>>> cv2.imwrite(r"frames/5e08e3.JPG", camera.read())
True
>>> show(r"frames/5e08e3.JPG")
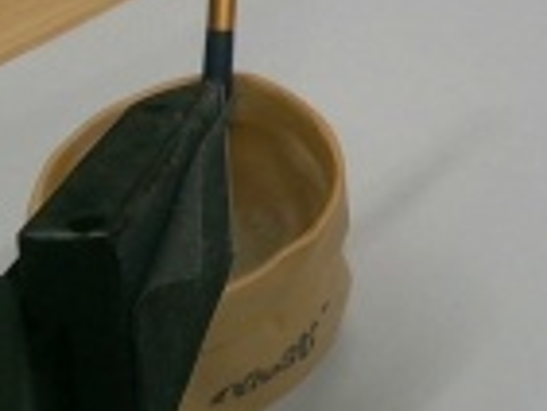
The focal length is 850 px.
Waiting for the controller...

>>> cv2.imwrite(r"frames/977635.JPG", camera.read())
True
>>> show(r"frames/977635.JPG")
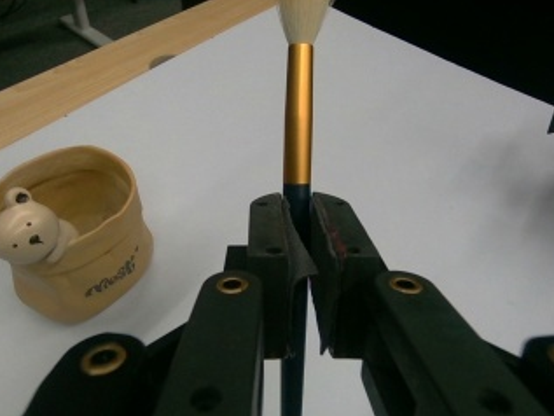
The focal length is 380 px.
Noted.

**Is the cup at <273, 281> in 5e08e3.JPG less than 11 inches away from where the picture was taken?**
Yes

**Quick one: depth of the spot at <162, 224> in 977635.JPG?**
11.2 inches

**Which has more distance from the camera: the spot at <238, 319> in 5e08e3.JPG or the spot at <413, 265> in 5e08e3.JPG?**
The spot at <413, 265> in 5e08e3.JPG

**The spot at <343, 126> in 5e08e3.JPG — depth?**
12.6 inches

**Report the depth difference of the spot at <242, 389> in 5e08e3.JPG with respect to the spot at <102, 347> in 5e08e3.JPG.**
6.2 inches

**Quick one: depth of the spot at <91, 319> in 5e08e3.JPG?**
2.9 inches

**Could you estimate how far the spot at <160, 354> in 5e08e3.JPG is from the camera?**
3.2 inches

